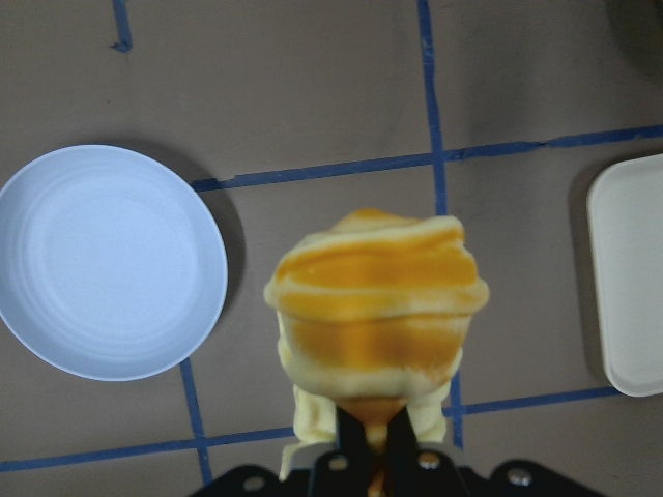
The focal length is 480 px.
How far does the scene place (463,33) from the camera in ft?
1.292

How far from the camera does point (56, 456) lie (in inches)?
17.79

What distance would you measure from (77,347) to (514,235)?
1.312 ft

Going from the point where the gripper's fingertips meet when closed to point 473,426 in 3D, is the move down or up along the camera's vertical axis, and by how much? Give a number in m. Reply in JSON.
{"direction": "down", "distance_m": 0.115}

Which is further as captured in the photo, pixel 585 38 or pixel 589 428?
pixel 589 428

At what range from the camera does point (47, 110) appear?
39.3 centimetres

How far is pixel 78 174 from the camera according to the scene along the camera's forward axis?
39.3 cm

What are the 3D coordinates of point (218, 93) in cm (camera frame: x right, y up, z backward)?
(-9.9, 12.5, -39.6)

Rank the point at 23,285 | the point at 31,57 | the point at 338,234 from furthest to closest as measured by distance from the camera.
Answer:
1. the point at 23,285
2. the point at 31,57
3. the point at 338,234

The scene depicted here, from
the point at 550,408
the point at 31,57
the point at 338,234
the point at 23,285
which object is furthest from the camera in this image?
the point at 550,408

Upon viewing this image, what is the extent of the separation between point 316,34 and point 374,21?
4.8cm

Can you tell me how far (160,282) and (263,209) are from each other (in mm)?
112

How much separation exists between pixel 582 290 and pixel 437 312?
1.172 feet

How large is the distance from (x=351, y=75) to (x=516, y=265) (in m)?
0.222

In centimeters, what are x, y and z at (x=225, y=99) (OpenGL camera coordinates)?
(-9.3, 12.1, -39.7)

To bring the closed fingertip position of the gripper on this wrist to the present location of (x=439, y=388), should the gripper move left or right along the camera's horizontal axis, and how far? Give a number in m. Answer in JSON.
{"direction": "right", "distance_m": 0.021}

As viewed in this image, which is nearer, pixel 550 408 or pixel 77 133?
pixel 77 133

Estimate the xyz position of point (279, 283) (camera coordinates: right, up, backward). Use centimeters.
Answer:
(-1.9, -1.2, -15.2)

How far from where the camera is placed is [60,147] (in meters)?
0.400

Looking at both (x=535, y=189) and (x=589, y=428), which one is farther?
(x=589, y=428)

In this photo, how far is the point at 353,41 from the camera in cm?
39.2

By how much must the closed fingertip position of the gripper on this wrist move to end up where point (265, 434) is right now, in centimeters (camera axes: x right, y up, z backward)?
(-7.9, -12.0, -29.7)

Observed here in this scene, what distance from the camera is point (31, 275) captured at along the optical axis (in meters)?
0.413

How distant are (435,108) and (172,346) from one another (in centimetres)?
30.7

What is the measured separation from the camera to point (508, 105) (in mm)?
406

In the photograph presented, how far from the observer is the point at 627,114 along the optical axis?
1.351ft

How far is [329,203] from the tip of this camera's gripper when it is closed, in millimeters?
275
